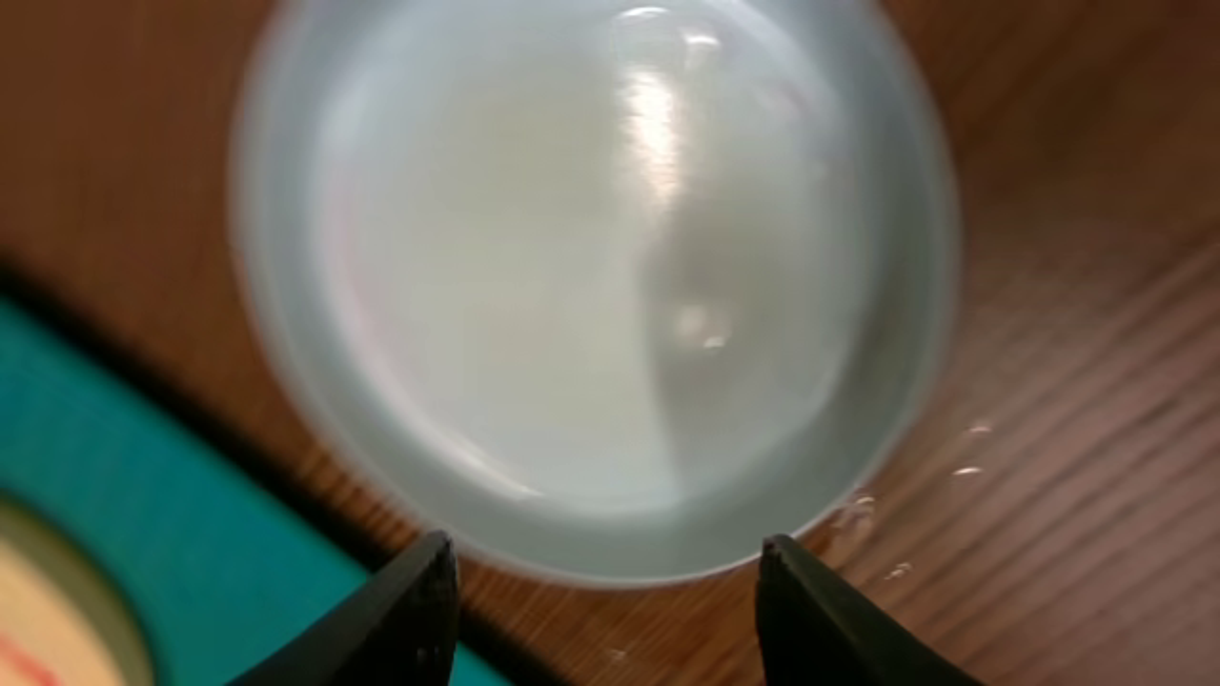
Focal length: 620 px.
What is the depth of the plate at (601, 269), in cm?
20.2
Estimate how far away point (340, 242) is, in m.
0.205
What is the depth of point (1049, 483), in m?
0.174
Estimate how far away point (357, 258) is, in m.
0.204
